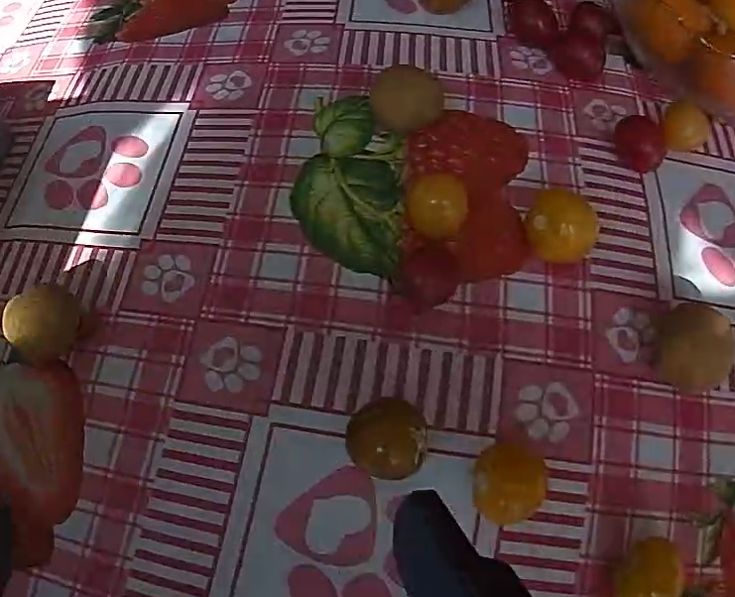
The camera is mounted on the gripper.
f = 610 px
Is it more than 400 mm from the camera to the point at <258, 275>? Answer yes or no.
no
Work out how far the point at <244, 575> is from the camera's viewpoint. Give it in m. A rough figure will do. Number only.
0.15
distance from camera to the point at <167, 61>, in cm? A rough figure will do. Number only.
25
